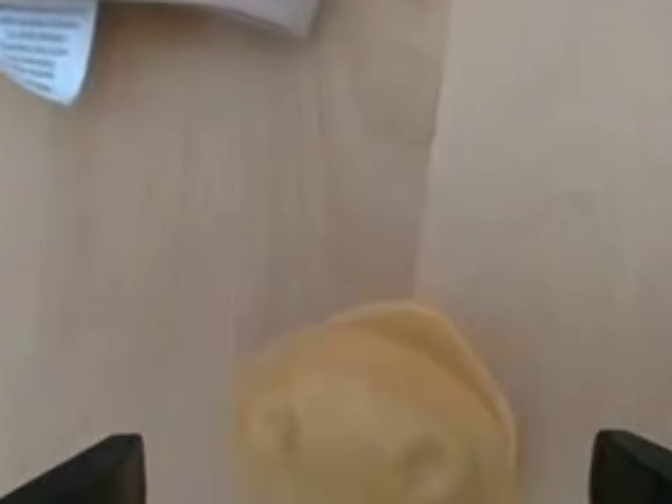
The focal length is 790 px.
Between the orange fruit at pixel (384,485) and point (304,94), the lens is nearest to the orange fruit at pixel (384,485).
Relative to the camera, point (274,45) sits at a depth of 15.2 cm.
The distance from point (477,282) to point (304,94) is 4.7 cm.
